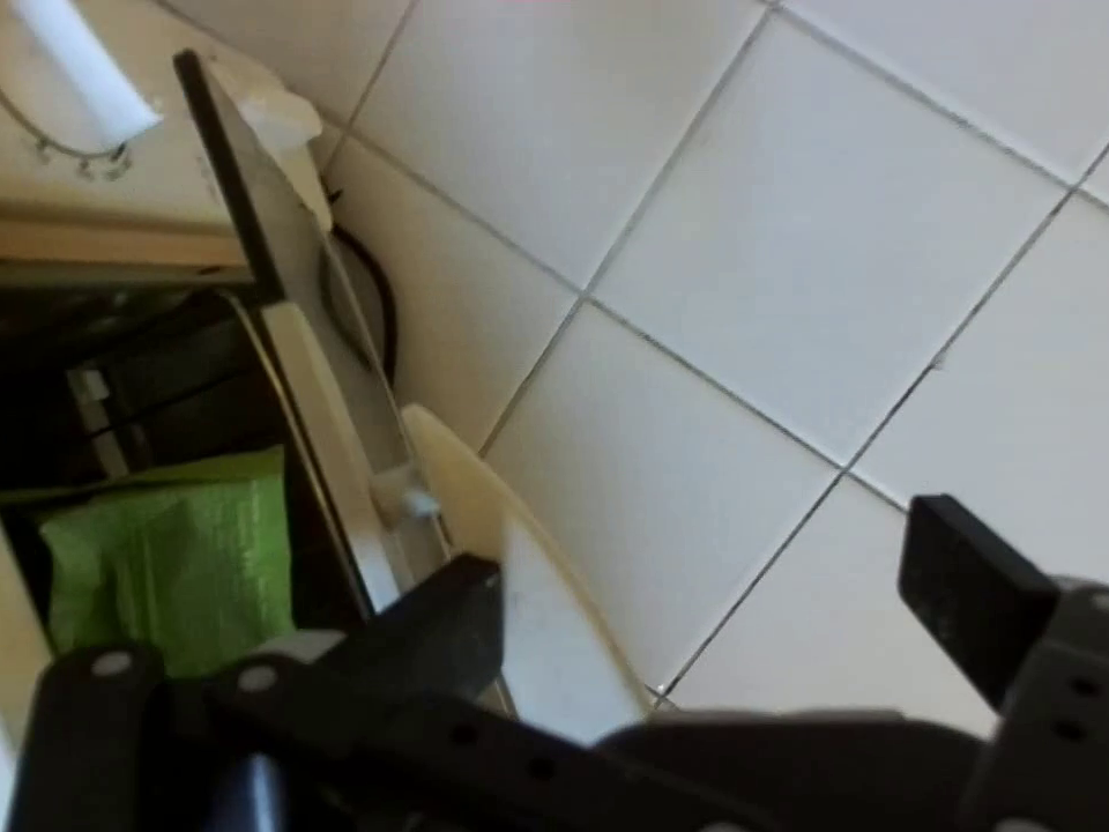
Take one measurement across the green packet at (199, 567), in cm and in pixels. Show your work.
Physical size ≈ 7.6 cm
Endpoints: (47, 594), (291, 551)
Size in the image = √((291 - 47)² + (594 - 551)²) = 248 px
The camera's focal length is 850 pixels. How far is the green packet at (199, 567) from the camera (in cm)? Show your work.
Distance from the camera = focal length × physical size / size in the image = 850 × 7.6 / 248 = 26.0 cm
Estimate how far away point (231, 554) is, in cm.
26.4
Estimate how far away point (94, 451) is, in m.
0.321
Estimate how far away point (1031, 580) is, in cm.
12.7
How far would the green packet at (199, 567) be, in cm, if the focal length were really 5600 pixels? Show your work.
Distance from the camera = focal length × physical size / size in the image = 5600 × 7.6 / 248 = 171.6 cm
